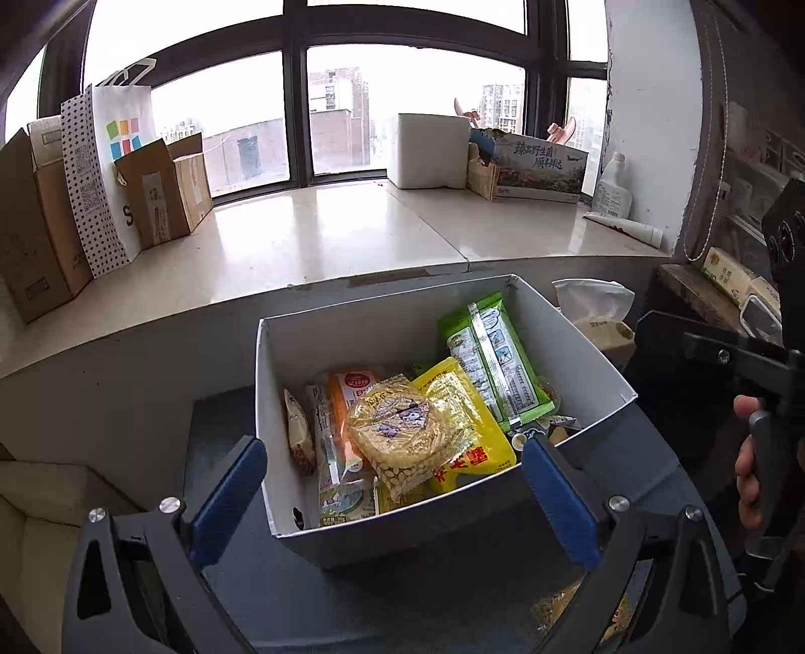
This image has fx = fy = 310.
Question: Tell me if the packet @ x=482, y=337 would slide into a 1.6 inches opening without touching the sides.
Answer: No

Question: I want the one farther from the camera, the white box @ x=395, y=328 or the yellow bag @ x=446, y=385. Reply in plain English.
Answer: The white box lies farther out.

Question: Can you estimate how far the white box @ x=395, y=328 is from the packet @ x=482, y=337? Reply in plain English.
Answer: Roughly 3.7 inches.

